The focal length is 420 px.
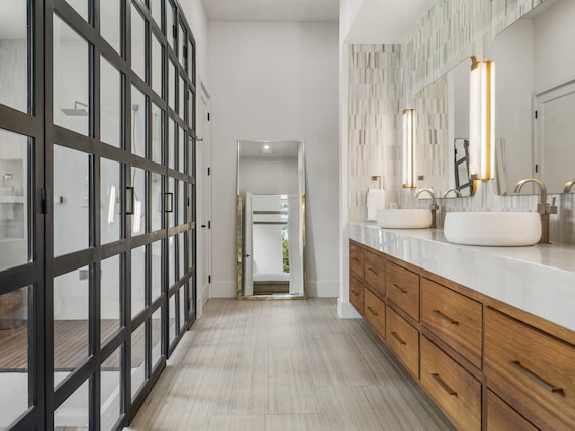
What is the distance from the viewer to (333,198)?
4579 millimetres

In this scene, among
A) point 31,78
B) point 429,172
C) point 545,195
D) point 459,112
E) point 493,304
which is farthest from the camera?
point 429,172

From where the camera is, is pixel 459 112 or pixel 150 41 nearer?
pixel 150 41

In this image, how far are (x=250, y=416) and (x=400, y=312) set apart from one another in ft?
2.98

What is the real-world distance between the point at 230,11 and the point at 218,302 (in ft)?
9.69

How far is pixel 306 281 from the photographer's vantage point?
14.7 ft

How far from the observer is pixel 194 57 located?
11.5 feet

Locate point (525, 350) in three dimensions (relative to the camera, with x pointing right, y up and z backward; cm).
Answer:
(62, -35, -111)

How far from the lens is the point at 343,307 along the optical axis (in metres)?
3.73

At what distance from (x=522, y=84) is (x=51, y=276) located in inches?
81.1

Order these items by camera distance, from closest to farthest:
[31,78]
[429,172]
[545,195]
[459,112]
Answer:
[31,78] → [545,195] → [459,112] → [429,172]

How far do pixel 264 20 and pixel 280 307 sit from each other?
300 cm

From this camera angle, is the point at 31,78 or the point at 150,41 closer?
the point at 31,78

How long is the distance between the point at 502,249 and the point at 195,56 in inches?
116

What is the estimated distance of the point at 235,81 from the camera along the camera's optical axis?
4.50 meters

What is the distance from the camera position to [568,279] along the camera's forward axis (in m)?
0.94

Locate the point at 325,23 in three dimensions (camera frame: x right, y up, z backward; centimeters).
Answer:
(41, 207, -454)

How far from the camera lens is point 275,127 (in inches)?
178

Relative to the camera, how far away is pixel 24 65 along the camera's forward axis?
102cm

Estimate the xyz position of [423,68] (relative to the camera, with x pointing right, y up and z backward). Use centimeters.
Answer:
(103, 112, -322)

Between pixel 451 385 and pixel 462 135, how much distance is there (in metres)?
1.57

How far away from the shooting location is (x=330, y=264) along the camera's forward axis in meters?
4.57

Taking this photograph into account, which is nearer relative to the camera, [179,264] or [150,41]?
[150,41]
